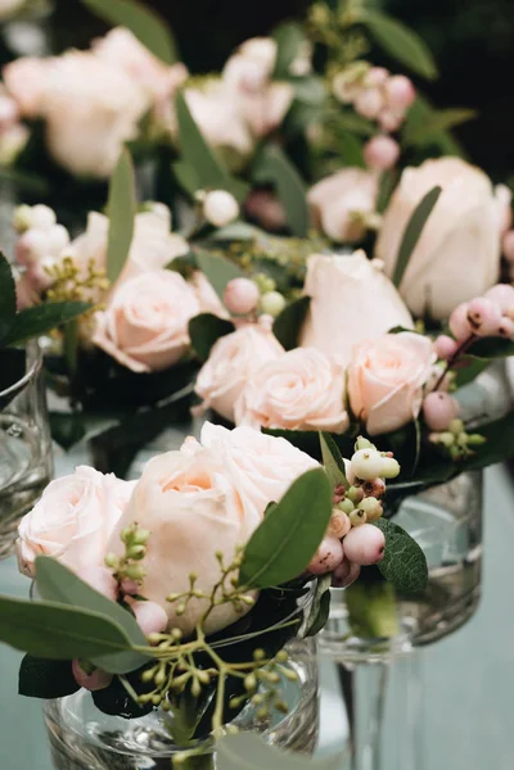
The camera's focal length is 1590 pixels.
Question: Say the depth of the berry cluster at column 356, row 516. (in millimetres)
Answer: 476 millimetres

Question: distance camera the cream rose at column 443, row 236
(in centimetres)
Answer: 63.1 centimetres

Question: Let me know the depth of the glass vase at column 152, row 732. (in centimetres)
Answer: 47.6 centimetres

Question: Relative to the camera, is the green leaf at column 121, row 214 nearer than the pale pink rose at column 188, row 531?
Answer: No

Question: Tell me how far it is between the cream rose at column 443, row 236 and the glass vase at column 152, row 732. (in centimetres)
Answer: 24.8 centimetres

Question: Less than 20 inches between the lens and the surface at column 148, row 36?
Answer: No

